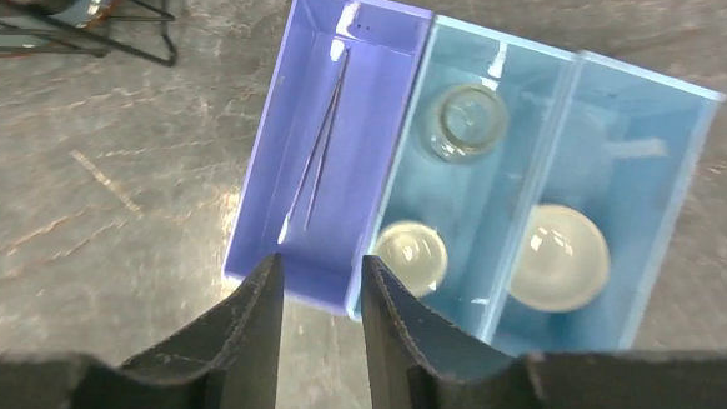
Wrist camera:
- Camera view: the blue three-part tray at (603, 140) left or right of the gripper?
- Right.
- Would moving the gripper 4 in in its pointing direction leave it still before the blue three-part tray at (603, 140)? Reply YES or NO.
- YES.
